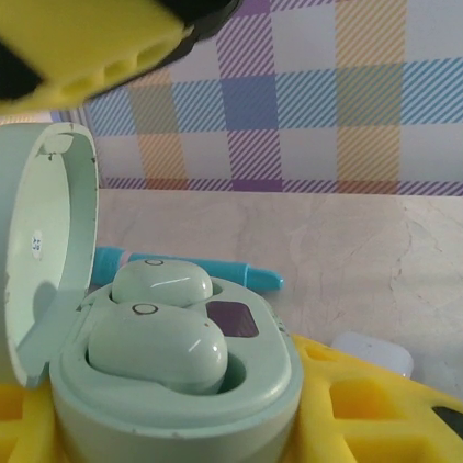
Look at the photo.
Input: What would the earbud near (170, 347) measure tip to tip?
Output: 2.1 centimetres
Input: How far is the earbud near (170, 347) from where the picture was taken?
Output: 5.8 centimetres
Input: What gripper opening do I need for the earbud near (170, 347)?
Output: 1.1 centimetres
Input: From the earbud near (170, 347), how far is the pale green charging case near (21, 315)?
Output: 3.0 centimetres
